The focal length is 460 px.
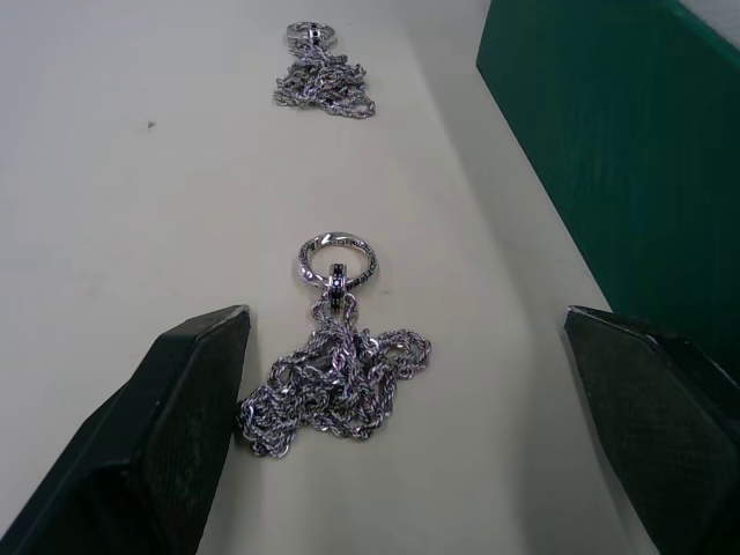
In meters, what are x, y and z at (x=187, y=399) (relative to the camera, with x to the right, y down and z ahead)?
(-0.027, 0.018, 0.067)

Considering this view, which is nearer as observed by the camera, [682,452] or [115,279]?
[682,452]

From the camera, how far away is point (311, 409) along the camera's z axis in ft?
0.304

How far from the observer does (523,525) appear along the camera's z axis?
84mm

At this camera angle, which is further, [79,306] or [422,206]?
[422,206]

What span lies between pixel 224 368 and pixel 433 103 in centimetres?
12.2

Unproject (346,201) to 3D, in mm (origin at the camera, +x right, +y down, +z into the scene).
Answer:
(-7, -21, 131)

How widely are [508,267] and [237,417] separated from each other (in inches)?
2.99

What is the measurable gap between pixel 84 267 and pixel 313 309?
0.195 ft

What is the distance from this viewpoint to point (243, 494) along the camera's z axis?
0.086 m

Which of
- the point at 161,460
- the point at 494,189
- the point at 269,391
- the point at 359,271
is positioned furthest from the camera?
the point at 494,189

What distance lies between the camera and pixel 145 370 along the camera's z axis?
0.224 ft

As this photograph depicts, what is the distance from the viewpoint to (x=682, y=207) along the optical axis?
8.7cm

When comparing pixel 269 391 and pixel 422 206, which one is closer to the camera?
pixel 269 391

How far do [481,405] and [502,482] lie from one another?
16 mm

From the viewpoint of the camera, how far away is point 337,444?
0.093m

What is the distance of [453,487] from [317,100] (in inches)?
5.05

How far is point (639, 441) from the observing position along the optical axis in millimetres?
73

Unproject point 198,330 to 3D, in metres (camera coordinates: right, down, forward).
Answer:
(-0.031, 0.010, 0.082)

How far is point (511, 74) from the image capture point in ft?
0.497

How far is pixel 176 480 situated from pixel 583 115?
0.392 feet

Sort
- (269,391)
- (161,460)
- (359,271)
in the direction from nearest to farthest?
(161,460) < (269,391) < (359,271)

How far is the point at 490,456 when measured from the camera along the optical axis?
91mm
